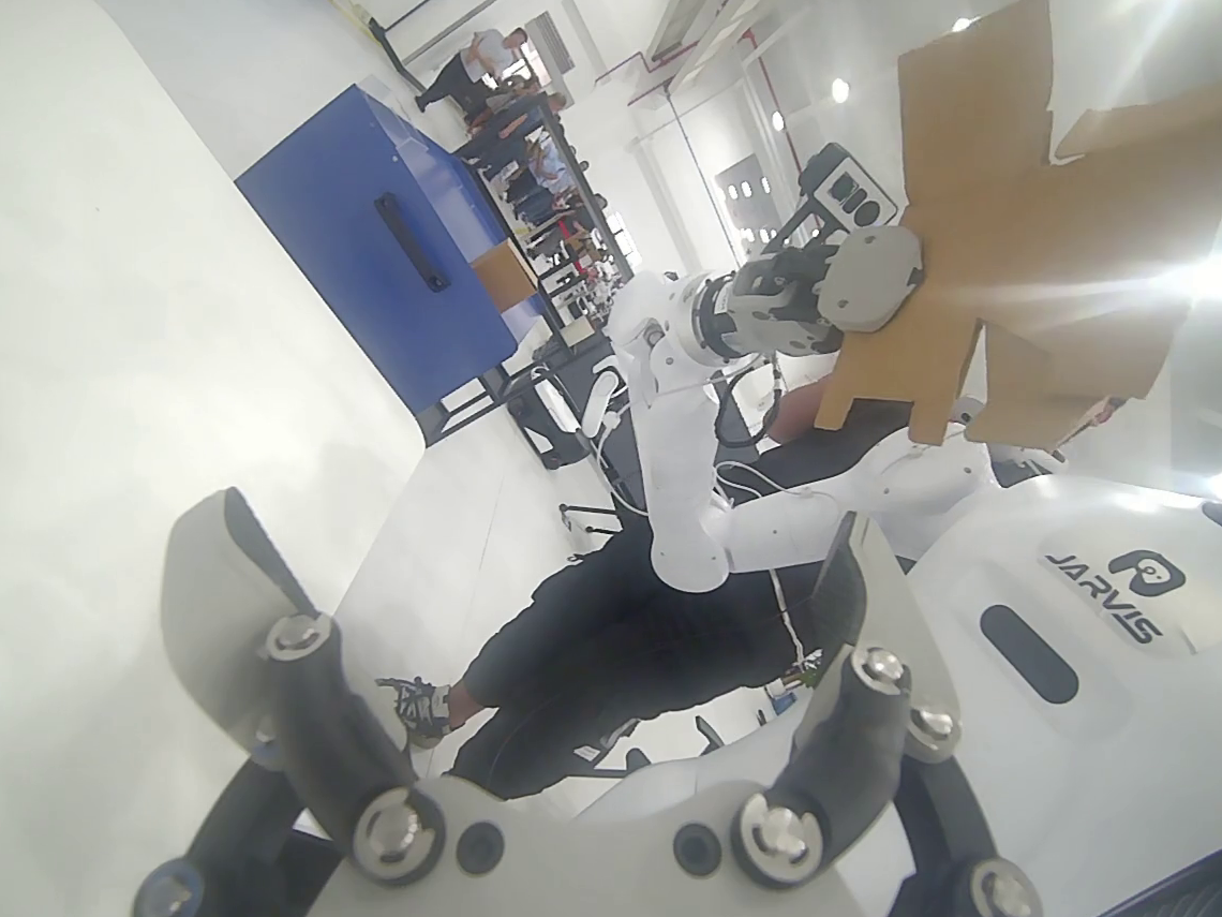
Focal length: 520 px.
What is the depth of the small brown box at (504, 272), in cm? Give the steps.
True span ≈ 9.0 cm
Edges: (491, 250), (522, 301)
Apparent span = √((522 - 491)² + (301 - 250)²) = 60 px
Distance = focal length · true span / apparent span = 520 · 9.0 / 60 = 78.0 cm
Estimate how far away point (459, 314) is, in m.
0.765
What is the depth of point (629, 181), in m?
6.218
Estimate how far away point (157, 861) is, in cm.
22.3
